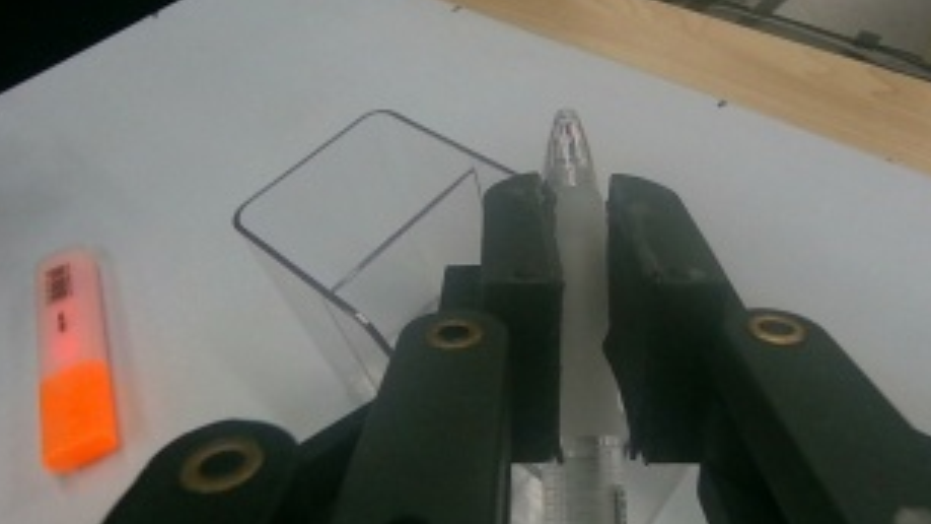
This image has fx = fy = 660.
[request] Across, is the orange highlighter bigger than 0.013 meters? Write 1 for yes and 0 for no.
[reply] 1
